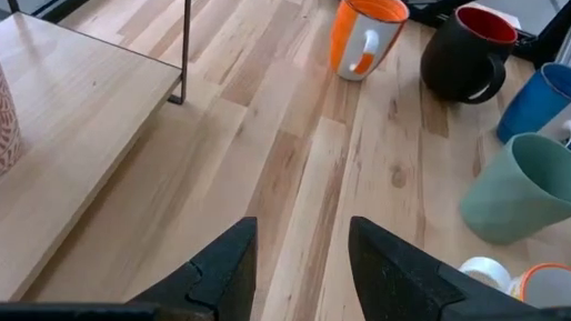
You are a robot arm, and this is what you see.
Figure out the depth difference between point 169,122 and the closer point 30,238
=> 15.2 centimeters farther.
